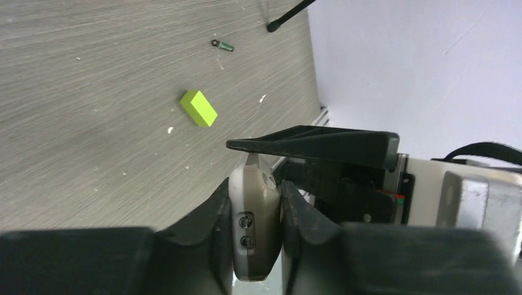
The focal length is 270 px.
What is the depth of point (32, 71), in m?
0.235
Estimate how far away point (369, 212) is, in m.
0.177
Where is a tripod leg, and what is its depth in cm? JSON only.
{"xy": [274, 24], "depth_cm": 52.8}
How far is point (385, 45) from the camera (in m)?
0.664
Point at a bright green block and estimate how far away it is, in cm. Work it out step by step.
Pixel: (196, 106)
Endpoints: (186, 92), (212, 124)
Apparent size = sqrt((212 - 186)^2 + (124 - 92)^2) = 41 px
Real size: about 5.8 cm
Depth = focal length * real size / apparent size = 270 * 5.8 / 41 = 38.2 cm
